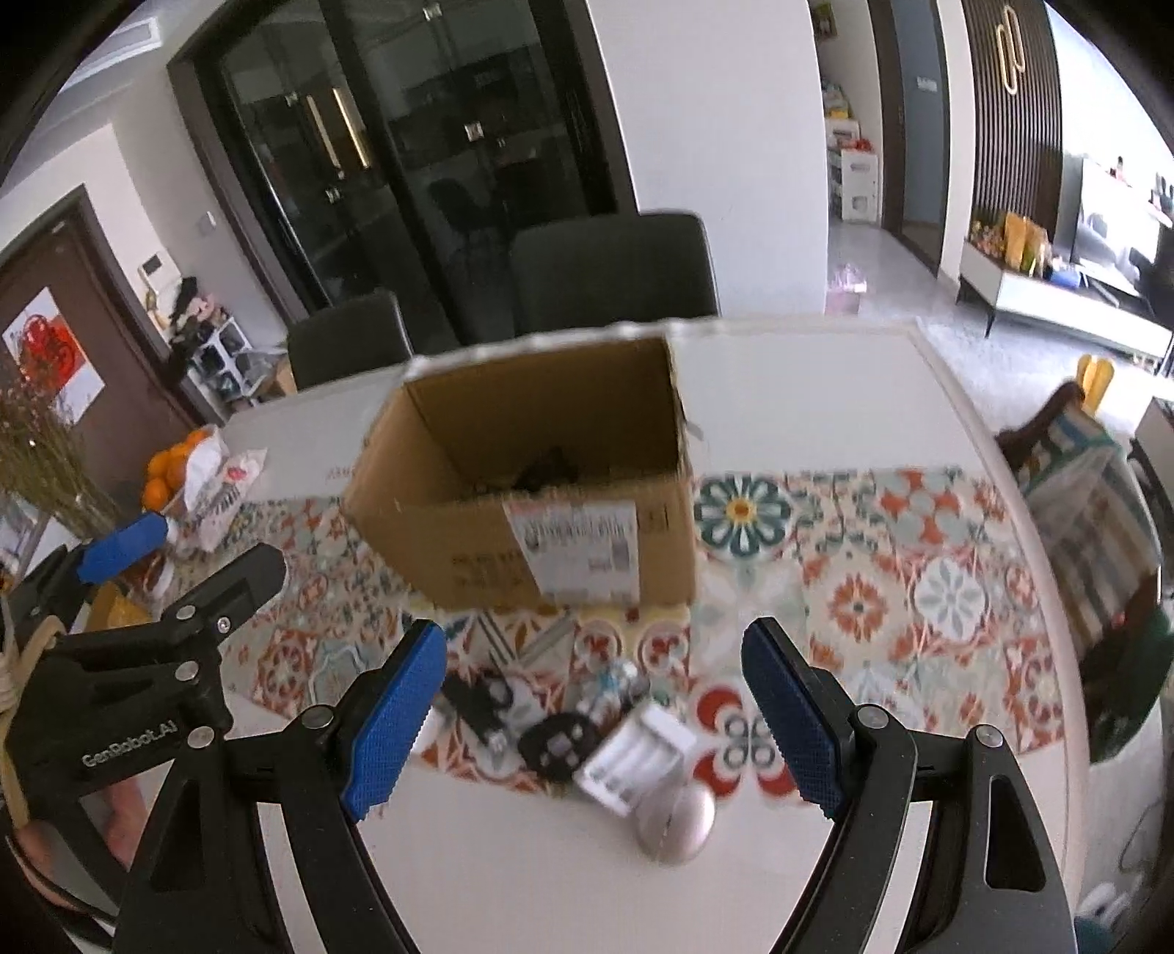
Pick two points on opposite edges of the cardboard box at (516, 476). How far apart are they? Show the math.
Real size ≈ 20.1 cm
Edges: (510, 356), (523, 606)
Size in the image = √((523 − 510)² + (606 − 356)²) = 250 px
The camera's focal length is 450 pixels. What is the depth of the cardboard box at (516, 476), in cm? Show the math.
Depth = focal length × real size / size in the image = 450 × 20.1 / 250 = 36.2 cm
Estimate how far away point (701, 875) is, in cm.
22.0
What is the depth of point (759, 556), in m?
0.361
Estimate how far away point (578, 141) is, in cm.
106.0
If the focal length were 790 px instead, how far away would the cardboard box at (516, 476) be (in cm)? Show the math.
Depth = focal length × real size / size in the image = 790 × 20.1 / 250 = 63.5 cm
